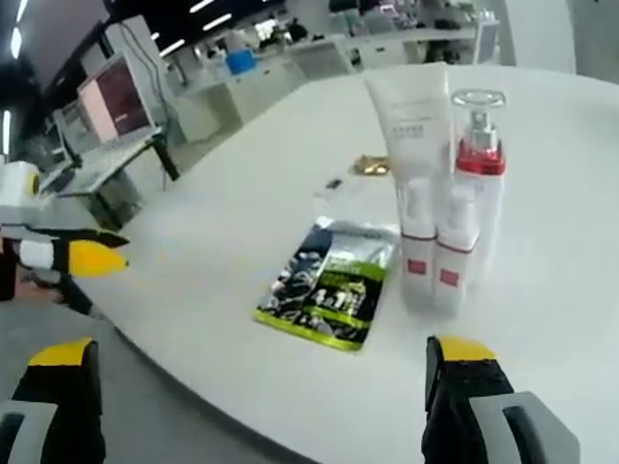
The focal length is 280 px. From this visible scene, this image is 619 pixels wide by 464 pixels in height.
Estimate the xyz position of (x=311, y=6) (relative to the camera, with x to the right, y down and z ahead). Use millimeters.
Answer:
(209, -3630, 3573)

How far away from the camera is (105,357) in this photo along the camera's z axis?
0.843 ft

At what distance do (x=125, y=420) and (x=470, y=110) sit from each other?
0.390 metres

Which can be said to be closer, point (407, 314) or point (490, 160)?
point (490, 160)

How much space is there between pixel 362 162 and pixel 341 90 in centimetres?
55.2

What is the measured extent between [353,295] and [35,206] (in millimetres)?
335

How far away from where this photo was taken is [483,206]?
0.572 feet

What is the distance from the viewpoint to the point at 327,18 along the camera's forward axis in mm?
3665

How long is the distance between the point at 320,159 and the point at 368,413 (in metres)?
0.427

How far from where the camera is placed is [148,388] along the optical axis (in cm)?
23.3

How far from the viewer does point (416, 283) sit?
0.721 feet

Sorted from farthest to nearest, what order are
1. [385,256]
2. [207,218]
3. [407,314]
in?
1. [207,218]
2. [385,256]
3. [407,314]

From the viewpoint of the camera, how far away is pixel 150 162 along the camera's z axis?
1.938 metres

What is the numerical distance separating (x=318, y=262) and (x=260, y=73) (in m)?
2.690

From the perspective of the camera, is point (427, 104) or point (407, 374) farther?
point (407, 374)

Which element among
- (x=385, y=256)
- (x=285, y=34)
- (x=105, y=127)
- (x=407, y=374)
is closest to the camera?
(x=407, y=374)

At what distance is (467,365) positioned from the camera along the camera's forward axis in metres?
0.080

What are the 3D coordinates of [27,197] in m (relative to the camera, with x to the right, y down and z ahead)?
(-0.262, -0.030, 0.169)

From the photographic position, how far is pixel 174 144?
142.55 inches

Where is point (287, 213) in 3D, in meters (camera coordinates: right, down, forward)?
(-0.032, -0.027, 0.410)

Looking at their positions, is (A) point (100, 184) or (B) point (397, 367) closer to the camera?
(B) point (397, 367)

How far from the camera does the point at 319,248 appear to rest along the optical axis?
32.8cm

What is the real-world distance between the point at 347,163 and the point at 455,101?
32.0 cm
